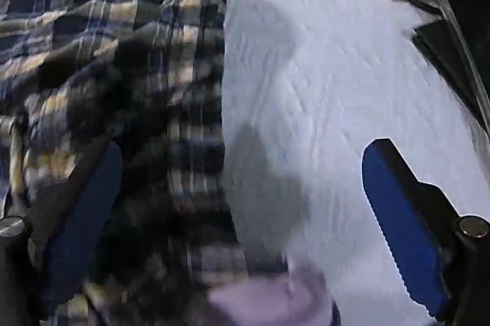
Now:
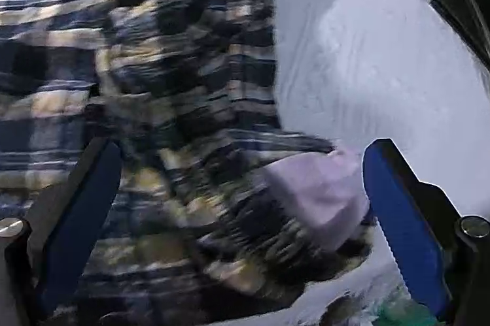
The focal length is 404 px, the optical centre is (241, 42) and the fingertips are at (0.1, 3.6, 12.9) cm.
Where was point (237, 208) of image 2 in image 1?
out of view
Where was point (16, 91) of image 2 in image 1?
out of view
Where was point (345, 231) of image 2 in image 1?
out of view
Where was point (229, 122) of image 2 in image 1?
[168, 230]
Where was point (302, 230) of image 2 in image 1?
out of view
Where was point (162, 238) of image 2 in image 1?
out of view
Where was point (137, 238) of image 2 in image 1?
out of view
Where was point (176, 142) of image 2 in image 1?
[101, 275]
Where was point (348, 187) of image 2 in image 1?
[303, 320]
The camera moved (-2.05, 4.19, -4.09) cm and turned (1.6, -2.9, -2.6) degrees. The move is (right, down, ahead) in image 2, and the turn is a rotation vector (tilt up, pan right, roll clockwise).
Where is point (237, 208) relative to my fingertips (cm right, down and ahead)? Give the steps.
Match in image 1: out of view, so can't triangulate
Estimated depth ≈ 14.3 cm
Right of the camera ≈ -0.1 cm
Down from the camera ≈ 6.2 cm
Offset = (right, down, depth) - fingertips = (-0.1, 6.2, 14.3) - (0.1, 3.6, 12.9) = (-0.2, 2.6, 1.4) cm
Between the fingers? no
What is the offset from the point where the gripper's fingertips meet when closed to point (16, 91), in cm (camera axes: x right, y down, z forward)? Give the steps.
Match in image 1: out of view, so can't triangulate
Estimated depth ≈ 18.2 cm
Right of the camera ≈ -11.5 cm
Down from the camera ≈ 2.5 cm
Offset = (right, down, depth) - fingertips = (-11.5, 2.5, 18.2) - (0.1, 3.6, 12.9) = (-11.6, -1.1, 5.3) cm
Between the fingers? no
